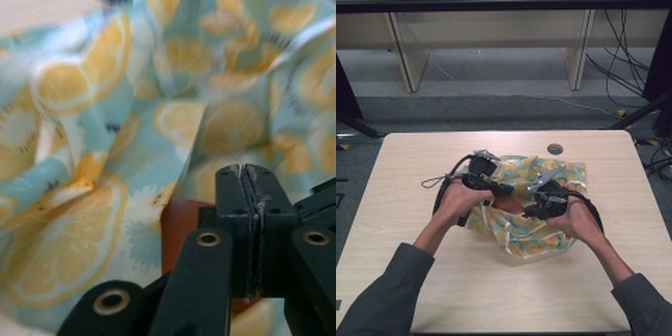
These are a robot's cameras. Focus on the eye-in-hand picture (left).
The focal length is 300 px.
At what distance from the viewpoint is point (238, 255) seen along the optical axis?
3.08 inches

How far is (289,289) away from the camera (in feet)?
0.24

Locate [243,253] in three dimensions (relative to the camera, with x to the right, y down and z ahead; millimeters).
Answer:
(20, 23, 78)

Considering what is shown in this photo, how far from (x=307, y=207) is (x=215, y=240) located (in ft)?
0.32

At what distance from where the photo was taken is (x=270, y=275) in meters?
0.08

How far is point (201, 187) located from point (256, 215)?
0.505ft

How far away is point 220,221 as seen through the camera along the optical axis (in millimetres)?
78

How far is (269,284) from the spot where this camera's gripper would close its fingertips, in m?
0.04

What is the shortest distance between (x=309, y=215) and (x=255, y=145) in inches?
4.19

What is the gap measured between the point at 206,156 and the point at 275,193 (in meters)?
0.16

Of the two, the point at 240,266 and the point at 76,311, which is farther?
the point at 240,266

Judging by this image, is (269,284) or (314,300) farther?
(269,284)

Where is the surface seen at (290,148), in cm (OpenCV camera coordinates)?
(9.7, -1.5, 22.8)

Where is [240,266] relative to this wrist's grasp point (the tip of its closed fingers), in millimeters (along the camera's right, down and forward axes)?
(-9, 19, -31)

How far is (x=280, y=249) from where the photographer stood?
0.246ft

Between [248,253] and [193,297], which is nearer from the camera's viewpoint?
[193,297]

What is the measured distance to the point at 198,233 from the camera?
7.5 cm

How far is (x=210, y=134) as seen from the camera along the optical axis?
0.778ft

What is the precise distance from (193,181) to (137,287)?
17.4 cm

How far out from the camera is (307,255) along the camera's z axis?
61mm

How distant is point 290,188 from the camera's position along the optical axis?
0.739ft

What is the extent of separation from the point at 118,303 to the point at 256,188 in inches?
1.97

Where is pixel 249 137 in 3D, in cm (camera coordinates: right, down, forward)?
(6.6, -2.4, 23.9)
